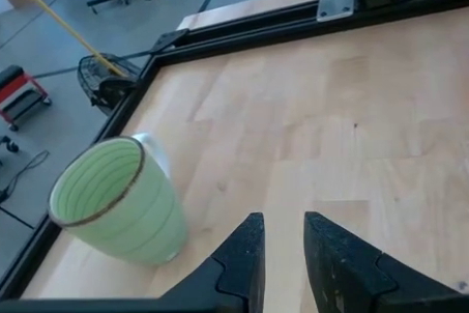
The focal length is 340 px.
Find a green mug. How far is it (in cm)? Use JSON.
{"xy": [115, 205], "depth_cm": 23.5}
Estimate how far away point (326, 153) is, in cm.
33.5
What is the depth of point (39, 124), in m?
2.692
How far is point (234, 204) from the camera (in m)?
0.334
